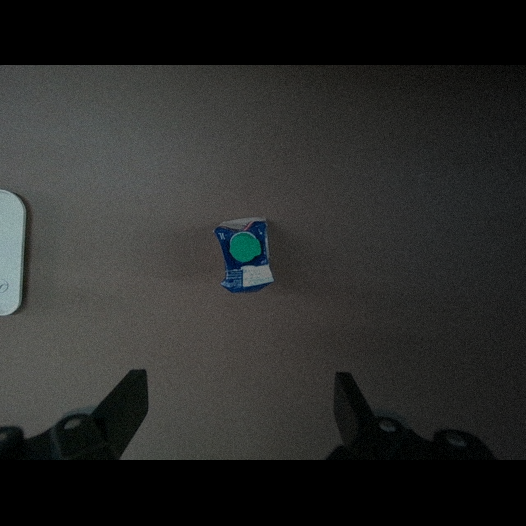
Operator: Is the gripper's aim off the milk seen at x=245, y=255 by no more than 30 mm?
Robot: No.
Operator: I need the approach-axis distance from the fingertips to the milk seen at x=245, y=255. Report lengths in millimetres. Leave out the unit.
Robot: 196
